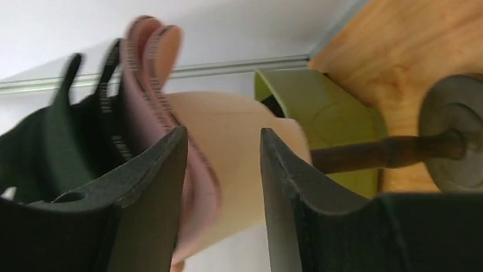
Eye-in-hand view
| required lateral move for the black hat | left |
